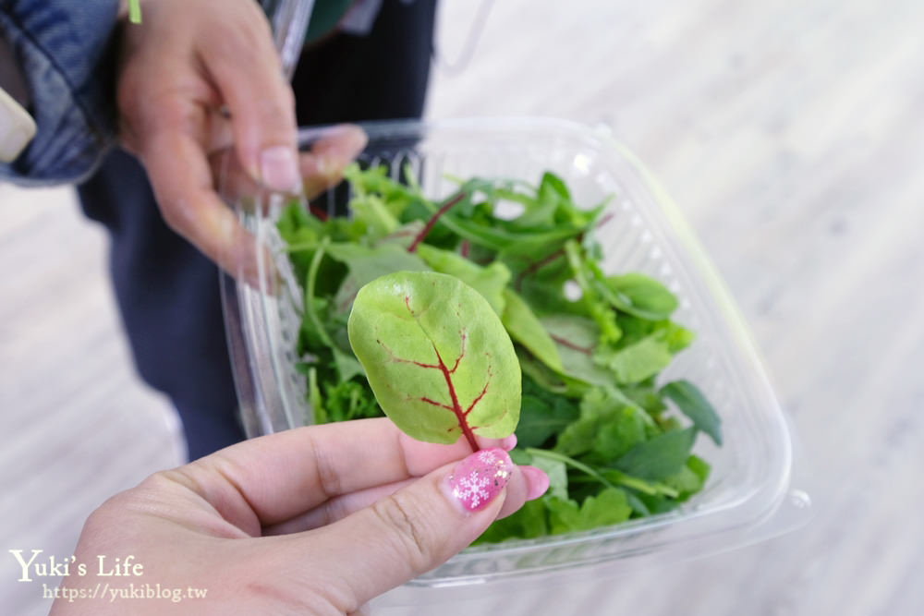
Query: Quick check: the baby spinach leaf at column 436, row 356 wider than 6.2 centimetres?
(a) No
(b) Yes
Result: a
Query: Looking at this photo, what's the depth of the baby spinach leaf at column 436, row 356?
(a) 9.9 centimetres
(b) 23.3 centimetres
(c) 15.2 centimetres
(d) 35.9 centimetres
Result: b
